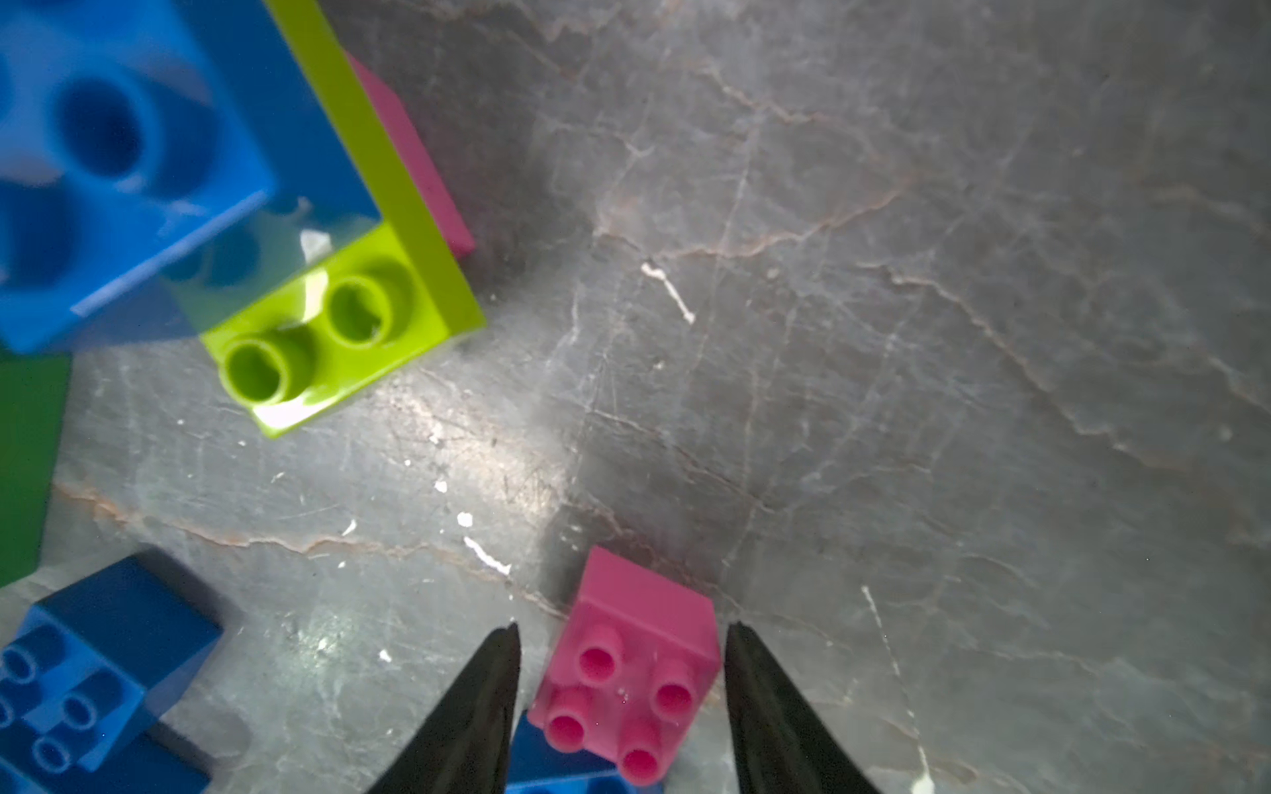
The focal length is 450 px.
The square blue brick located at 134,224 should sit in the middle of the final image. Adding canvas is not allowed, only trimming: which side, right or left?
Answer:
right
The arm nudges the pink square brick located at 633,668 directly toward the square blue brick located at 134,224. In which image direction does the pink square brick located at 633,668 move, left or right?
Answer:
left
Pulled directly away from the camera, would the pink square brick located at 633,668 lead the way ahead of the square blue brick located at 134,224?
Answer:
yes
If the camera were focused on the square blue brick located at 134,224, would switching to the pink square brick located at 633,668 mean focusing nearer?
Answer:
no
